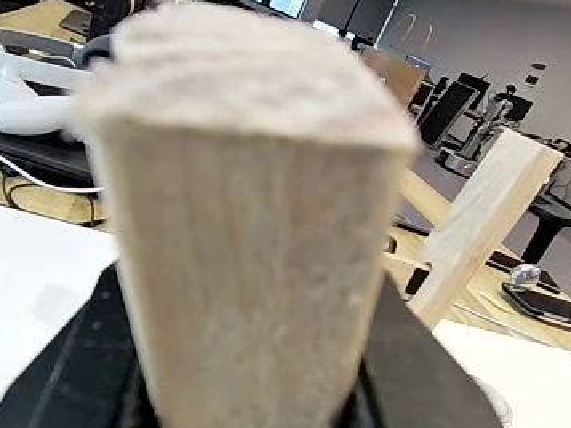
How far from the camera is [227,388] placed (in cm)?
5.8

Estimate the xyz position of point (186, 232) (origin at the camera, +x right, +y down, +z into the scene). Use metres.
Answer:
(-0.011, 0.002, 0.052)

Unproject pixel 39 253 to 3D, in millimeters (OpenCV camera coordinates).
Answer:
(-204, 32, 387)

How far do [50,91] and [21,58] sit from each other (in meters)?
0.04

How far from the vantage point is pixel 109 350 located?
0.194 ft

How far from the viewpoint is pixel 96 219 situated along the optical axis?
1.580 ft

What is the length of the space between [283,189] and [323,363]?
0.073 feet

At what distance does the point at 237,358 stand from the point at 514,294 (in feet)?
2.66

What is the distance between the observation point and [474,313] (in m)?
0.67

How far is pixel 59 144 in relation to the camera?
54.8cm

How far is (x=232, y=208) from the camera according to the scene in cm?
5.1

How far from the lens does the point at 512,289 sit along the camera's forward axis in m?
0.79

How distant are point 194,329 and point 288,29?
0.132 feet

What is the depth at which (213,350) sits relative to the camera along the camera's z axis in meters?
0.06

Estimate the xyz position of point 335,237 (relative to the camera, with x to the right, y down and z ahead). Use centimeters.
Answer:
(0.5, 0.3, 5.4)

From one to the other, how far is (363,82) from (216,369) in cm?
3.8

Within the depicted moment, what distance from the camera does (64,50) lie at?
0.74m

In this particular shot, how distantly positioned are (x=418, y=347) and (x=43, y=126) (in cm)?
54.9
